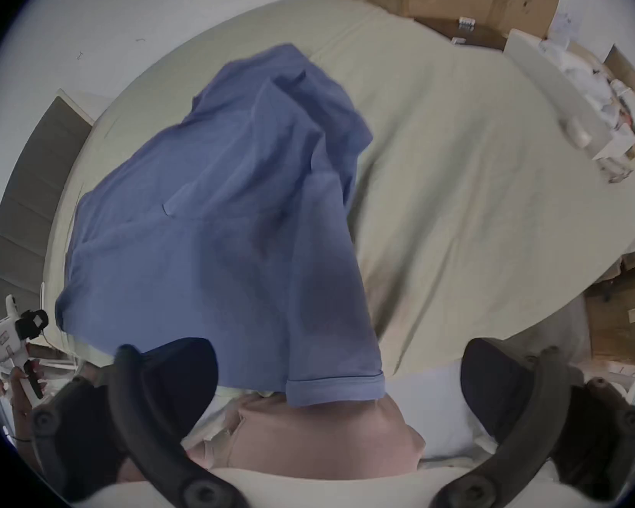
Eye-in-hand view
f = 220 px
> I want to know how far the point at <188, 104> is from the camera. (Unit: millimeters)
Approximately 333 millimeters.
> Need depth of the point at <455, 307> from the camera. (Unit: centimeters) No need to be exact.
Approximately 20 centimeters.
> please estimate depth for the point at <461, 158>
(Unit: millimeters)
About 210 millimeters.
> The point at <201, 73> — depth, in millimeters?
Approximately 381 millimeters.
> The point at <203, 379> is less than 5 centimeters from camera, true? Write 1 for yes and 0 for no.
0
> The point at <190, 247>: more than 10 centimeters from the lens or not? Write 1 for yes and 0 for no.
1
